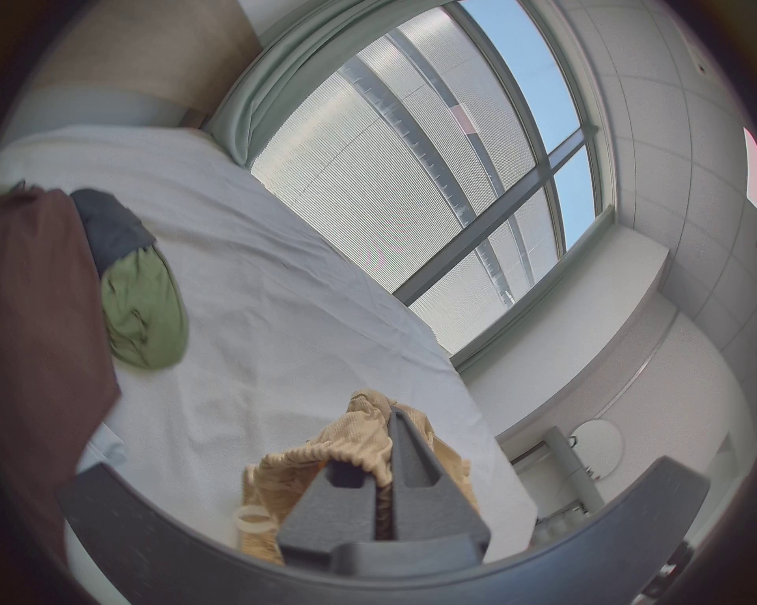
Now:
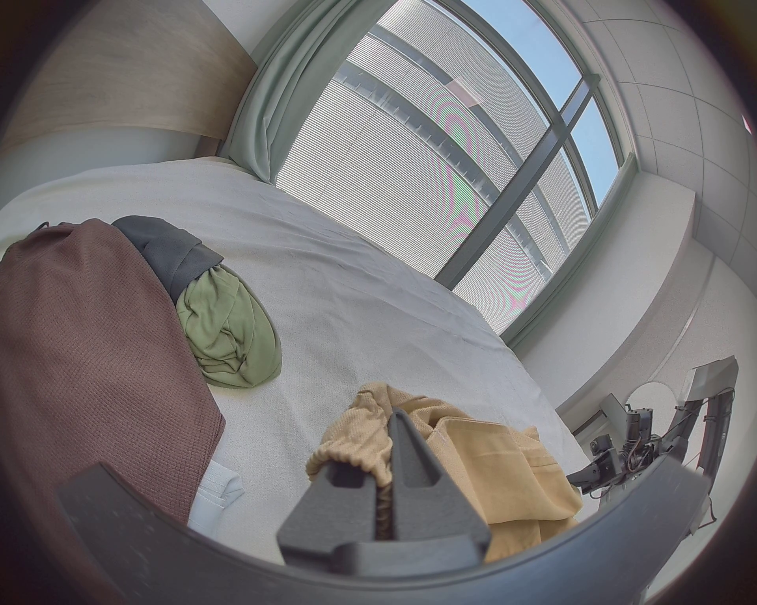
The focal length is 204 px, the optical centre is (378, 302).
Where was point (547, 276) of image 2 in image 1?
[508, 306]
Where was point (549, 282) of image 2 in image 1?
[506, 312]
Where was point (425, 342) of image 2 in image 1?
[353, 354]
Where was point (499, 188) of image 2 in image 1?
[477, 214]
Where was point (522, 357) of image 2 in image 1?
[468, 382]
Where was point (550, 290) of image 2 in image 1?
[506, 320]
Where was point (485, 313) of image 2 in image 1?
[438, 334]
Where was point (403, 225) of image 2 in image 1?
[370, 234]
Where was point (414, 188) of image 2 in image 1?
[387, 200]
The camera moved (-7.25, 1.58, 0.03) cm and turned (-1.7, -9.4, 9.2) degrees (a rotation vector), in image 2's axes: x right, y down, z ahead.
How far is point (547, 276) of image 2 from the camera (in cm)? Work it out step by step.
Same point in image 1: (508, 306)
Lens distortion: too large to triangulate
Depth ≈ 162.3 cm
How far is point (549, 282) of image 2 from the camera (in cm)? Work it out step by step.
Same point in image 1: (506, 312)
Lens distortion: too large to triangulate
Depth ≈ 154.0 cm
